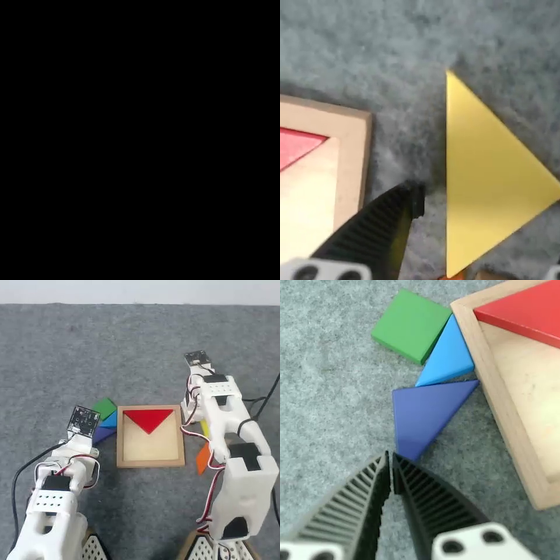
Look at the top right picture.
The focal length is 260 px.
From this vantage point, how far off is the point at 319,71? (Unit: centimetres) about 10.1 cm
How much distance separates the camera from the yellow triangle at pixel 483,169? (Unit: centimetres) about 10.1 cm
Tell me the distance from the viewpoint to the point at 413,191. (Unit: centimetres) about 11.1 cm
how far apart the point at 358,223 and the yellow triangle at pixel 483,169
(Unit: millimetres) about 50 mm
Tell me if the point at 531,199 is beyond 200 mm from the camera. nope
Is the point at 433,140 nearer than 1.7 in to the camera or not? nope
